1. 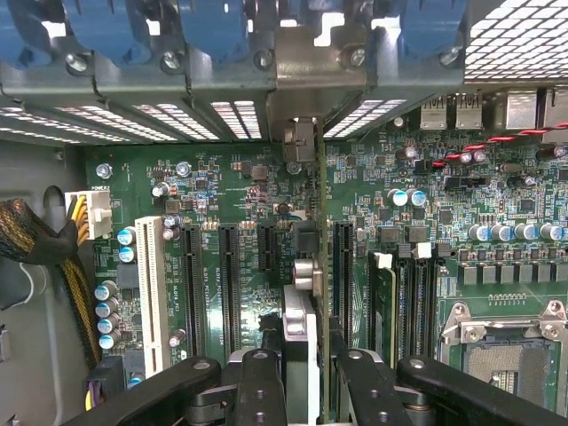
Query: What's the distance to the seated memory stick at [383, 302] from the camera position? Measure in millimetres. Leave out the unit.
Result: 174
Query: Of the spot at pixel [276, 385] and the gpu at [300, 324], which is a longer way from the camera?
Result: gpu at [300, 324]
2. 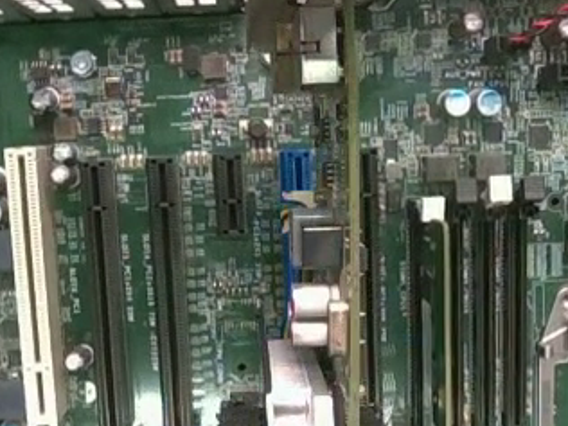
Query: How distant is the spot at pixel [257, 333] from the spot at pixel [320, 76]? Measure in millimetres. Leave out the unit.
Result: 119
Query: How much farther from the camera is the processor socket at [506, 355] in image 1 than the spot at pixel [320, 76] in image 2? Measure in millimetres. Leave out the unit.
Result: 71
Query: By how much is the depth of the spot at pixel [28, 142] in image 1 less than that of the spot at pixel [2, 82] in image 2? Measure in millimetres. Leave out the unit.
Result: 68
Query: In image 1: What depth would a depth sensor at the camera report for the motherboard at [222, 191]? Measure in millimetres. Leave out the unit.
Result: 186
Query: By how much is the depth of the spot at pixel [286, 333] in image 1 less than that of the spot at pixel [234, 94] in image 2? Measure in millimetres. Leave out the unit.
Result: 94
